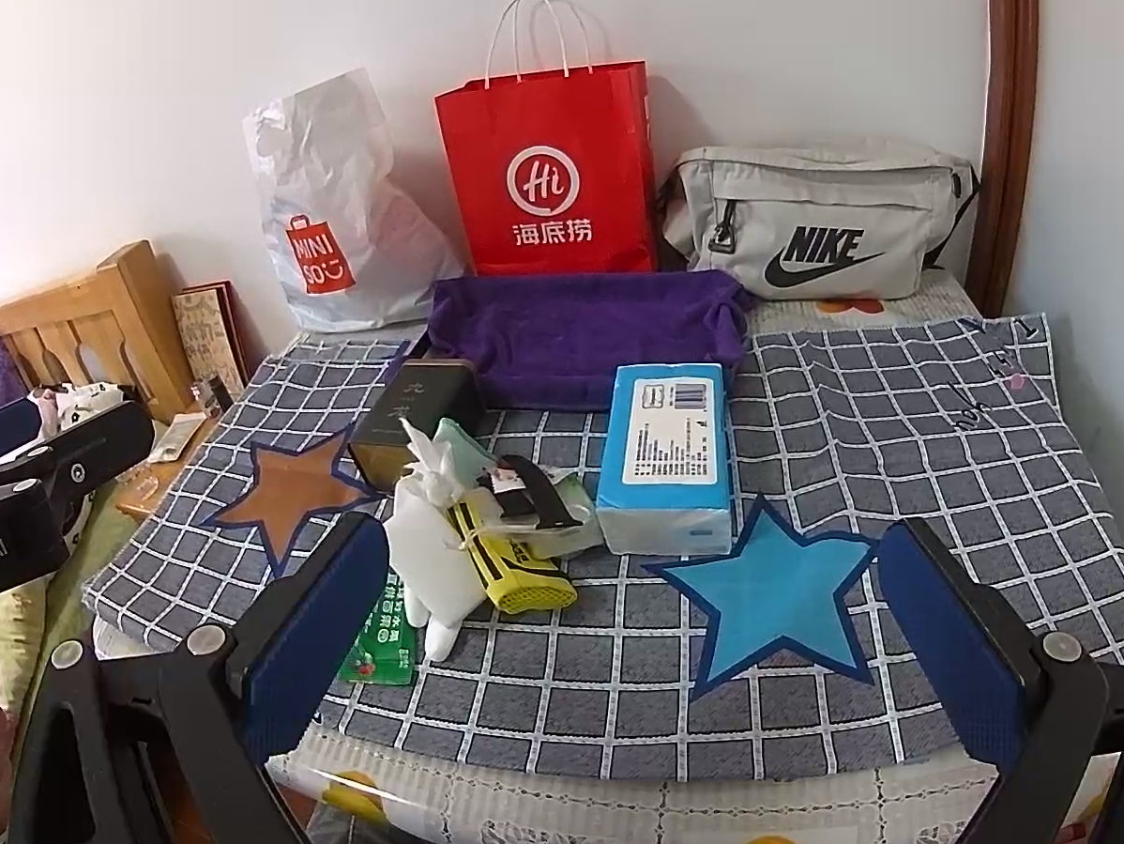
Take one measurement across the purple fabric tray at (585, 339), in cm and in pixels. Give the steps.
Real size ≈ 33.9 cm
Opposite edges: (430, 346), (745, 339)
Apparent size = √((745 − 430)² + (346 − 339)²) = 315 px
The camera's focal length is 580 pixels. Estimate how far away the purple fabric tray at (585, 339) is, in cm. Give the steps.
Distance from the camera = focal length × real size / apparent size = 580 × 33.9 / 315 = 62.4 cm
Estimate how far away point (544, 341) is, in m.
0.639
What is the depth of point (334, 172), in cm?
56.5
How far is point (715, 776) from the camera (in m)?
0.258
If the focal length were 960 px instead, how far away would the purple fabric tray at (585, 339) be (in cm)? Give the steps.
Distance from the camera = focal length × real size / apparent size = 960 × 33.9 / 315 = 103.3 cm
